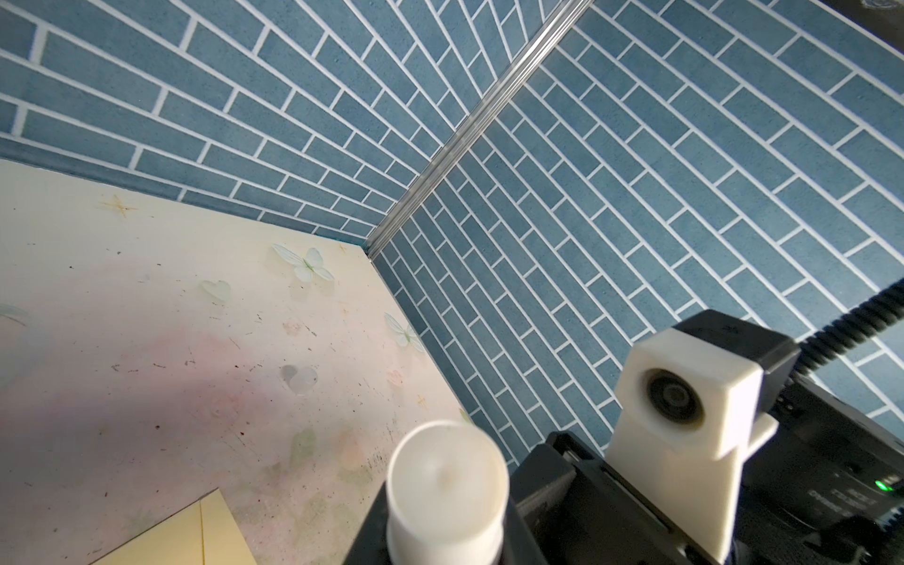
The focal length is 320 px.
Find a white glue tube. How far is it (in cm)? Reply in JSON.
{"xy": [447, 479], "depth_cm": 6.2}
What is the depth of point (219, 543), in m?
0.260
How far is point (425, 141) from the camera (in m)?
0.673
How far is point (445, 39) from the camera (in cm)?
52.5
